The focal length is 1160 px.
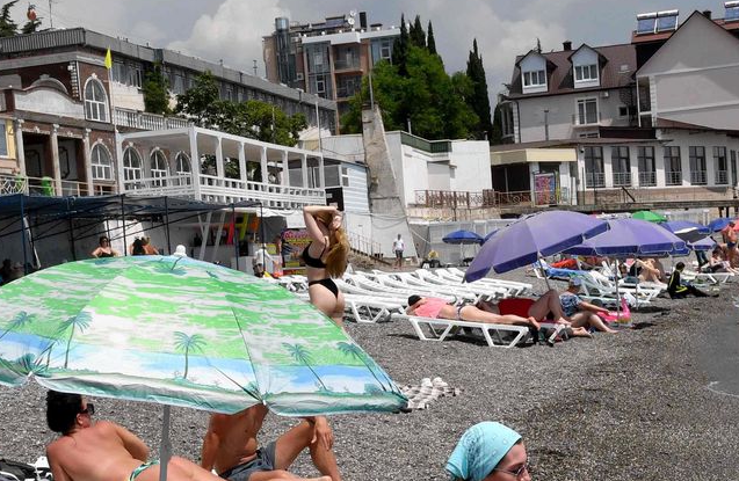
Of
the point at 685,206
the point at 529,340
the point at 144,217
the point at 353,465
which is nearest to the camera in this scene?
the point at 353,465

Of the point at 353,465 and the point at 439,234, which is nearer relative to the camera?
the point at 353,465

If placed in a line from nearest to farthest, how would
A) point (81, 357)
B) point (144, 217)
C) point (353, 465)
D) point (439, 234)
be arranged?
1. point (81, 357)
2. point (353, 465)
3. point (144, 217)
4. point (439, 234)

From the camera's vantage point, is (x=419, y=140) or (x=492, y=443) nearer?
(x=492, y=443)

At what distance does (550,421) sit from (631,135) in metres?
61.3

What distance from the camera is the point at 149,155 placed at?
3635 centimetres

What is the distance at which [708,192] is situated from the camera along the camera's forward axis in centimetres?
7216

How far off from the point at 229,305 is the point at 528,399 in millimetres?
10035

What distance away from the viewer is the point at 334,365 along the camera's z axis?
417 cm

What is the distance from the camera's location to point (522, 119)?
264ft

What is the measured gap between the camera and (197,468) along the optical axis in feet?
22.0

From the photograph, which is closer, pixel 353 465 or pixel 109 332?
pixel 109 332

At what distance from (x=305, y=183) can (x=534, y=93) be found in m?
39.3

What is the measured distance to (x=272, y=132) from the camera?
57.7 meters

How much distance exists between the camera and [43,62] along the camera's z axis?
49255 mm

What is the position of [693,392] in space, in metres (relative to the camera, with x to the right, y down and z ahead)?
(4.22, 1.99, 15.21)

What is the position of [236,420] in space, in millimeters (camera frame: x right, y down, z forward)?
(-847, 1140, 7263)

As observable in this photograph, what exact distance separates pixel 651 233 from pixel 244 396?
21688 millimetres

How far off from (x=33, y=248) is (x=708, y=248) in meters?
28.9

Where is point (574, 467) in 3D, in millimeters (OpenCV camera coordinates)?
(1738, 1927, 9782)

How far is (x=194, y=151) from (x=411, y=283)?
354 inches

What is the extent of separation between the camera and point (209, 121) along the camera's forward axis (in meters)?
55.8

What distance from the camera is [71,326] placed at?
3.84 metres
